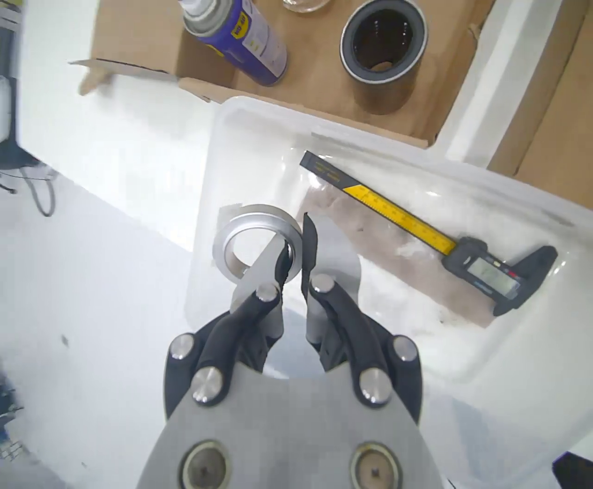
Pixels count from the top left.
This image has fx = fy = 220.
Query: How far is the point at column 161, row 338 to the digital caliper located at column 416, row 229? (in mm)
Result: ~668 mm
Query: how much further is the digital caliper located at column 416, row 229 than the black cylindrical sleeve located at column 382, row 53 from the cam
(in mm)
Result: ~40 mm
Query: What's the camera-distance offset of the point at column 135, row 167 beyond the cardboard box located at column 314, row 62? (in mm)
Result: ~116 mm
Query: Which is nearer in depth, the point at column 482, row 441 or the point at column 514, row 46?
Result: the point at column 514, row 46
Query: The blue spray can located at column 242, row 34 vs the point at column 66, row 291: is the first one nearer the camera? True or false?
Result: true
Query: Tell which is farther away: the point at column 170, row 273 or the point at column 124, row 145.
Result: the point at column 170, row 273
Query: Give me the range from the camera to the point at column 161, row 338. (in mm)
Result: ~581 mm
